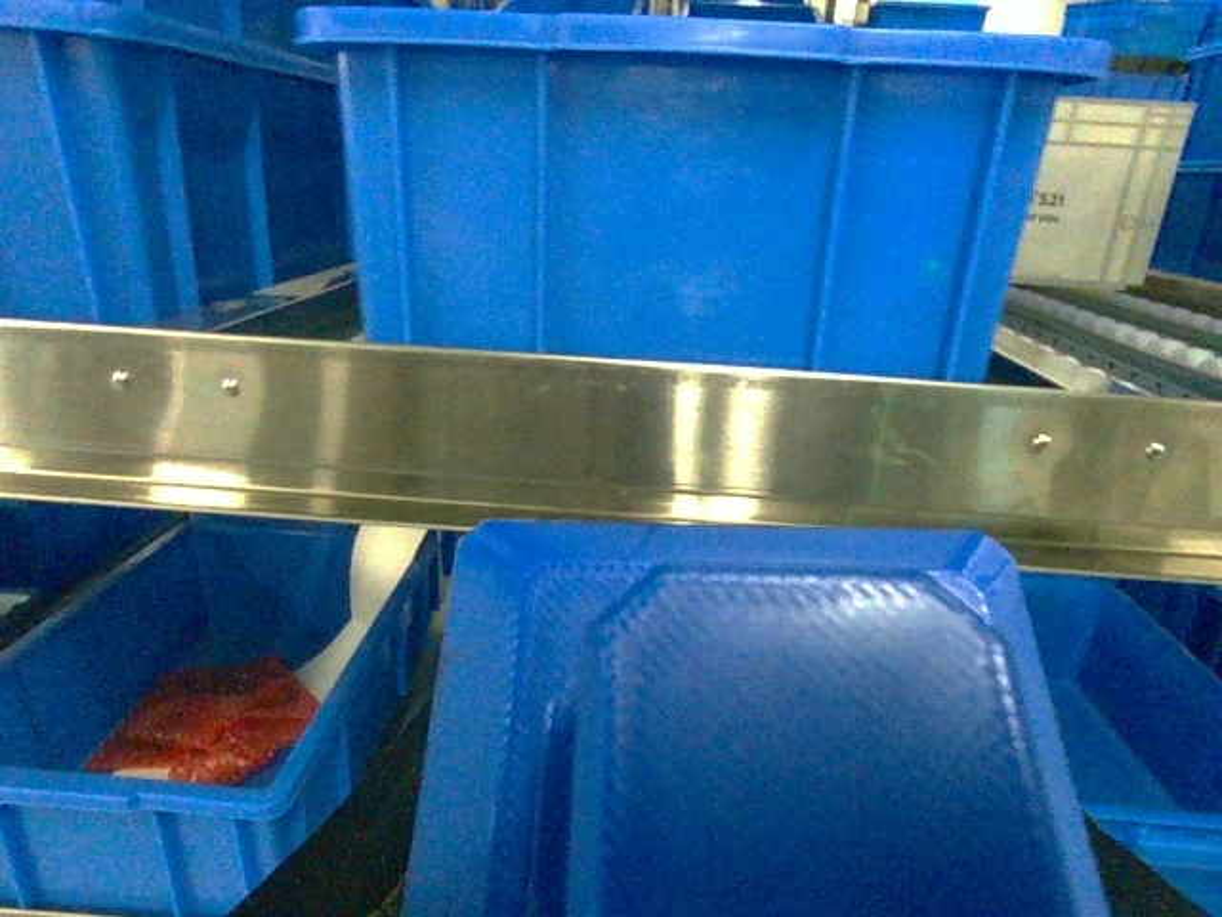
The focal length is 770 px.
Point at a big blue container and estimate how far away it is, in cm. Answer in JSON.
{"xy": [791, 195], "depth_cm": 34.6}
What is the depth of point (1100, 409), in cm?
36.9
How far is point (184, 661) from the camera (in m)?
1.00
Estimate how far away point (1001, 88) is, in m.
0.33
